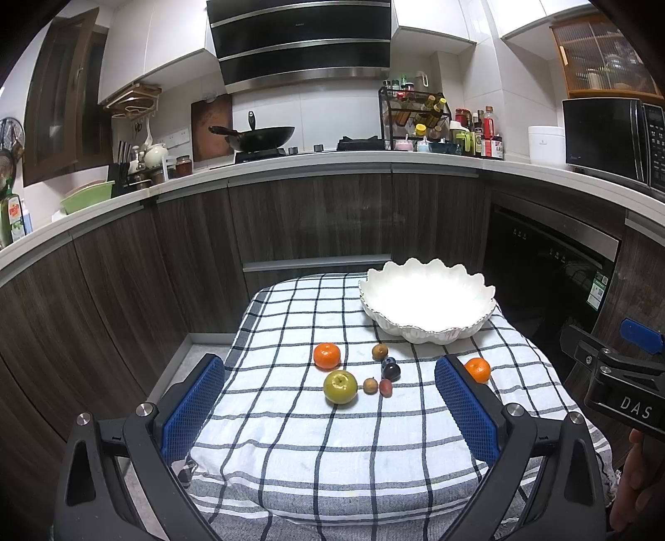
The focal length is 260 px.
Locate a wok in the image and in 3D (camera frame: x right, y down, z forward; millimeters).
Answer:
(258,137), at (-295, -603, 909)

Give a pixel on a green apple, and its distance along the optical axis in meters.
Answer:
[340,387], 0.315 meters

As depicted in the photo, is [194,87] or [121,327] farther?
[194,87]

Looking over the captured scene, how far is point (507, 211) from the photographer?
27.45 inches

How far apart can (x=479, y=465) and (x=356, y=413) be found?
0.596 feet

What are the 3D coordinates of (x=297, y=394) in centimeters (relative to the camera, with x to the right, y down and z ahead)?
(-4.6, 16.2, 34.9)

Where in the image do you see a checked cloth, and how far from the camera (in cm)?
(341,436), 27.9 cm

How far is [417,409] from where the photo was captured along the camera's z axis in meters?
0.304

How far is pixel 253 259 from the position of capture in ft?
3.146

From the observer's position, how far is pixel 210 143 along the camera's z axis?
3.897 ft

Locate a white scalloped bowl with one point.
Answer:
(428, 306)

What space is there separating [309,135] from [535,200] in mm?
1134

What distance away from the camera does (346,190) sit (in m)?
0.840

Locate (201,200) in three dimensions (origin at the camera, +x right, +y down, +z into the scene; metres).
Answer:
(-0.481, -0.311, 0.843)

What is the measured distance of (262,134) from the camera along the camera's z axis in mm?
898

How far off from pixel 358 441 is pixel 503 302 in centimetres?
81.6

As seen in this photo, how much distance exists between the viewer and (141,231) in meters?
0.788

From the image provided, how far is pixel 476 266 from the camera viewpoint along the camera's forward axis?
95.9 centimetres

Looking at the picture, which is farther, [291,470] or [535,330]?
[535,330]

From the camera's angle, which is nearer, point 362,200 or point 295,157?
point 295,157

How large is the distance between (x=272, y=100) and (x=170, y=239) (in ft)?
3.003
